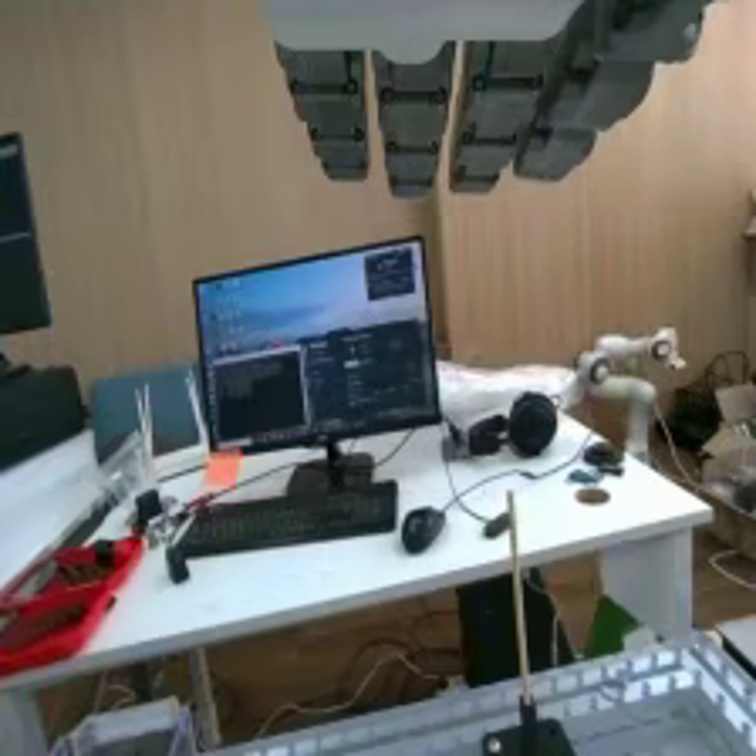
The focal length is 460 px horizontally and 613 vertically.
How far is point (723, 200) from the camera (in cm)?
278.7
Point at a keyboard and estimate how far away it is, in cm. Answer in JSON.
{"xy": [298, 518], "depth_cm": 93.5}
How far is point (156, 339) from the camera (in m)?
2.614
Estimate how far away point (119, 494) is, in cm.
109.0
